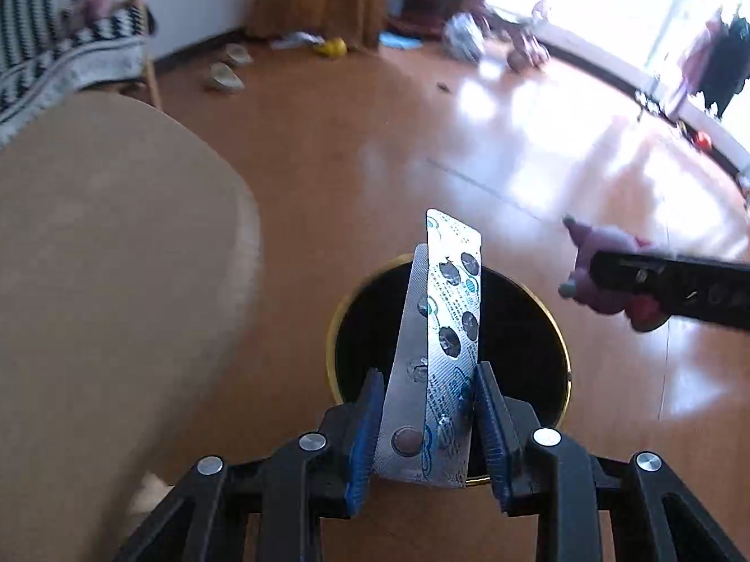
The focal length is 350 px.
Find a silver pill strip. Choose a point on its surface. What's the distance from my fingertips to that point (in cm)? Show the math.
Where the fingertips would meet: pixel (424, 379), depth ≈ 13.1 cm
Silver pill strip: pixel (439, 353), depth ≈ 12.2 cm
Forward = object depth - fingertip depth = 12.2 - 13.1 = -0.9 cm
Right of the fingertips ≈ 0.5 cm
Down from the fingertips ≈ -1.2 cm
Distance = √(forward² + right² + down²) = √((-0.9)² + 0.5² + (-1.2)²) = 1.6 cm
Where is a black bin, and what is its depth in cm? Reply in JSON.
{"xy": [530, 331], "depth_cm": 38.7}
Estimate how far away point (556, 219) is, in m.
0.895
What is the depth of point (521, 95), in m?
1.435
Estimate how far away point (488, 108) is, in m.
1.237
